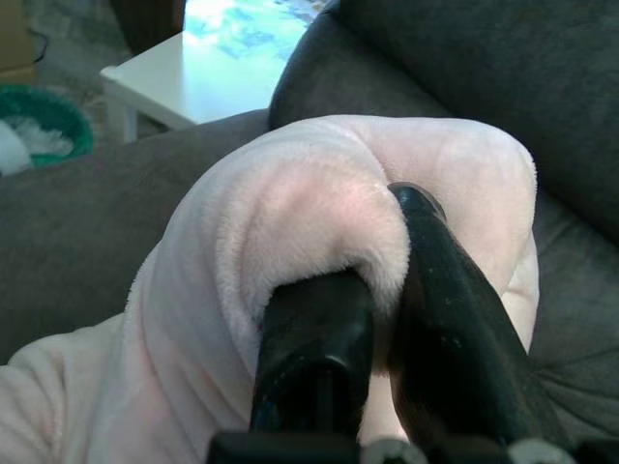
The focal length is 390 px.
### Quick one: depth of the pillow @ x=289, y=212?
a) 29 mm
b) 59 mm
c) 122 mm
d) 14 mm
b

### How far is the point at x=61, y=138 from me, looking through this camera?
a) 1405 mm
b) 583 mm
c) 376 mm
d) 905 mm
d

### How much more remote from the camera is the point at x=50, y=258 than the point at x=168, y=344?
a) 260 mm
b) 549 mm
a

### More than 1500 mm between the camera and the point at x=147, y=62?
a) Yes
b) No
b

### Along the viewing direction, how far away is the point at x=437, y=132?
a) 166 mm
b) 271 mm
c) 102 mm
c

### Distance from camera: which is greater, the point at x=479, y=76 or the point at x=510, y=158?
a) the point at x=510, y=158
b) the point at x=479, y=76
b

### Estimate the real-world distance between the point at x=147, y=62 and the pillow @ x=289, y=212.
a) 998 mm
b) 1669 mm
a

